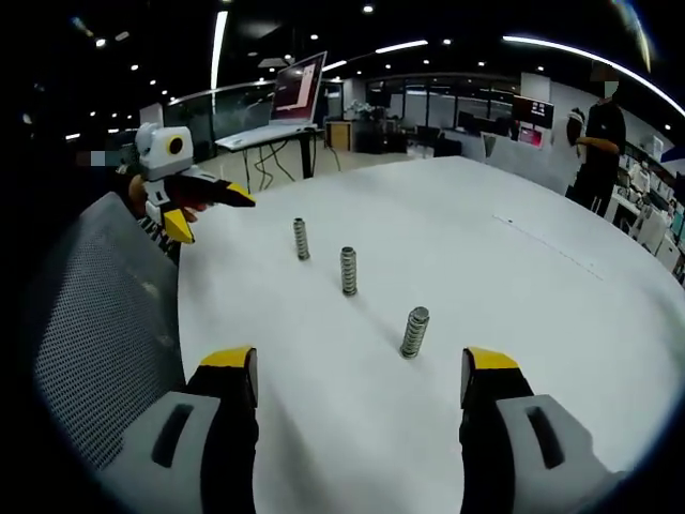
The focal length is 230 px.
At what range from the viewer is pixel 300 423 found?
0.13m

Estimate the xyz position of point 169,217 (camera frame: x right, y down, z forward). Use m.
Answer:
(-0.187, -0.035, 0.176)

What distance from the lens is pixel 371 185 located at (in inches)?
22.41

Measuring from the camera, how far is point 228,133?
404.6cm

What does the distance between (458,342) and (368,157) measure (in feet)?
15.28

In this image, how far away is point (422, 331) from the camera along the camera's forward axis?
16.0 cm

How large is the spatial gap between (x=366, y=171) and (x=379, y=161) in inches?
148.22

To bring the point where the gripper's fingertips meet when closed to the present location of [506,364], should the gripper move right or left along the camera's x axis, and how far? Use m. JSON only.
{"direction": "right", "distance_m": 0.052}

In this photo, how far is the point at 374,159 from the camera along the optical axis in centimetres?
423.3

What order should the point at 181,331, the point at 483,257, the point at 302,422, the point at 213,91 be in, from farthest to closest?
the point at 213,91, the point at 483,257, the point at 181,331, the point at 302,422

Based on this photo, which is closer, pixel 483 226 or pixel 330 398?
pixel 330 398

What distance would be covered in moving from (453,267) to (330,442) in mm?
255

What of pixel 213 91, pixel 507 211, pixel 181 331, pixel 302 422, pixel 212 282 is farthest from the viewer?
pixel 213 91

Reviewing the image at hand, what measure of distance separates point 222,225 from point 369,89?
241.13 inches

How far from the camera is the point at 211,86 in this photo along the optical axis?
3293 mm

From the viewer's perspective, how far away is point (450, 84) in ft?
12.05

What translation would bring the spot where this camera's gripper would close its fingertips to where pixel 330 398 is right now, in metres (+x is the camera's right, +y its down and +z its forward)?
(-0.021, 0.054, 0.027)

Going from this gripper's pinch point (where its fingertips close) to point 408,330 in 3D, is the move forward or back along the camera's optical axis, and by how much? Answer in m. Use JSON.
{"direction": "forward", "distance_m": 0.040}

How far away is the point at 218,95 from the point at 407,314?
18.944ft

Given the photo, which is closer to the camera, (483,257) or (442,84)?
(483,257)

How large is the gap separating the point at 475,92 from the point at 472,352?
213.82 inches

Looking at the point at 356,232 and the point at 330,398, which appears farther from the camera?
the point at 356,232

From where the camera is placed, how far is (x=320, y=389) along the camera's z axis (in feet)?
0.52

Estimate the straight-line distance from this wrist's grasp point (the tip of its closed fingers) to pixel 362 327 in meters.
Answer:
0.09

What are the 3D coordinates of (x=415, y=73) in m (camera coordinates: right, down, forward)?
(1.535, -4.265, 4.005)

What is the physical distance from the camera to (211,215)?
18.00 inches

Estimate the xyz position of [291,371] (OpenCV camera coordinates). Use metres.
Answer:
(-0.052, 0.103, 0.173)
